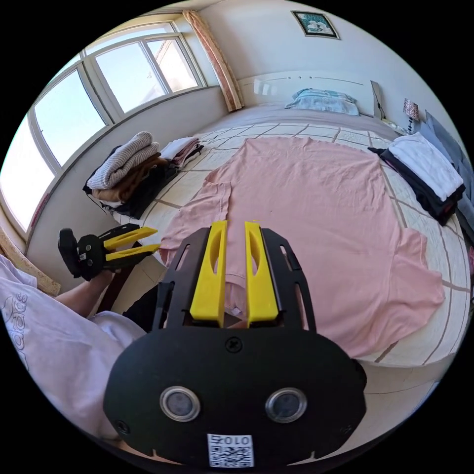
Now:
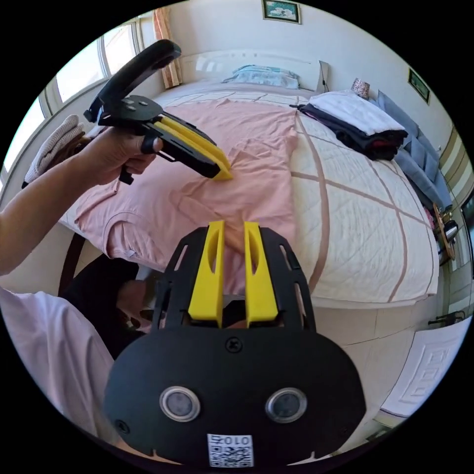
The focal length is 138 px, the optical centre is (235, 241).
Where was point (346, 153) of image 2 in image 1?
[425, 223]
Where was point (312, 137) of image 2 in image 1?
[400, 203]
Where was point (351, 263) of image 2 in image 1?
[411, 340]
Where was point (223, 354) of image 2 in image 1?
on the gripper
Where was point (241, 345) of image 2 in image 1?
on the gripper
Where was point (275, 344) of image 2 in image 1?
on the gripper
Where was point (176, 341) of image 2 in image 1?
on the gripper
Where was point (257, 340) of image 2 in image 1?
on the gripper
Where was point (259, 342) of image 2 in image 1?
on the gripper
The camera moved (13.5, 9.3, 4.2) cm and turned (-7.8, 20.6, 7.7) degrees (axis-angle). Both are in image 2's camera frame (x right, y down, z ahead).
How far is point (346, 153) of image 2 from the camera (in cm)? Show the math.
Match in image 1: (425, 223)
Lens distortion: too large to triangulate
Depth by eye ≈ 26.3 cm
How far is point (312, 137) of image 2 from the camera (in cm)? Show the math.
Match in image 1: (400, 203)
Lens distortion: too large to triangulate
Depth by eye ≈ 29.1 cm
